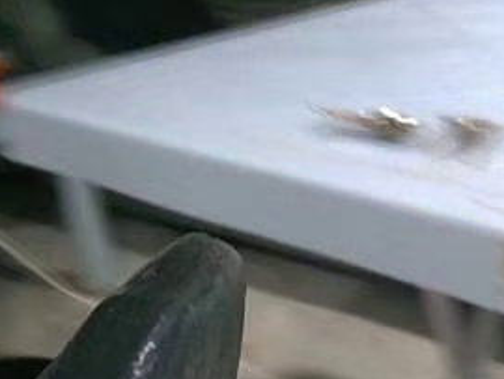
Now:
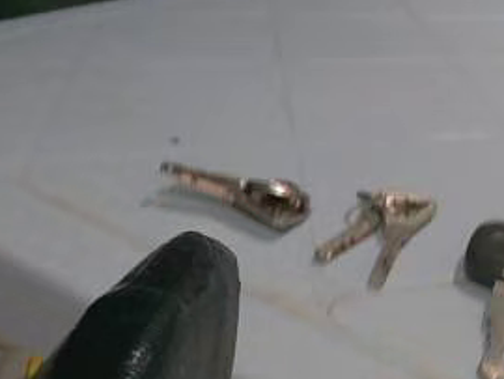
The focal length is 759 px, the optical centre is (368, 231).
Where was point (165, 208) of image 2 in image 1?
[322, 137]
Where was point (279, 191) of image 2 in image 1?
[395, 118]
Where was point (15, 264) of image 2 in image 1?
[241, 166]
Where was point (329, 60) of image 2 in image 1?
[398, 58]
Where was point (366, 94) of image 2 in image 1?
[432, 74]
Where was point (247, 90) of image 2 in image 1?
[346, 77]
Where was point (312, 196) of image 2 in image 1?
[414, 125]
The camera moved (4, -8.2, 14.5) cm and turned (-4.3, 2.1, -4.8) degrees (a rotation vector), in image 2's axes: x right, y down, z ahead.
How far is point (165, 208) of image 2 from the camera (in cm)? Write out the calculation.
In image 1: (322, 137)
Lens distortion: small
With the camera's turn undone = (322, 137) rotated by (4.3, -2.1, 4.8) degrees = (304, 73)
Parallax in x = 304 - 165 = 139 px
Pixels from centre = 304 - 368 = -64 px
Depth = (focal length * move right - pixels from centre * move ahead) / parallax = (759 * 4 - (-64) * 14.5) / 139 = (3036 - (-928)) / 139 = 3964 / 139 = 28.5 cm
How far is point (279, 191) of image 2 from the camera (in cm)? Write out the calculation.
In image 1: (395, 118)
Lens distortion: small
With the camera's turn undone = (395, 118) rotated by (4.3, -2.1, 4.8) degrees = (379, 61)
Parallax in y = 61 - 191 = -130 px
Pixels from centre = 61 - 231 = -170 px
Depth = (focal length * move down - pixels from centre * move ahead) / parallax = (759 * (-8.2) - (-170) * 14.5) / (-130) = (-6223.8 - (-2465)) / (-130) = -3758.8 / (-130) = 28.9 cm
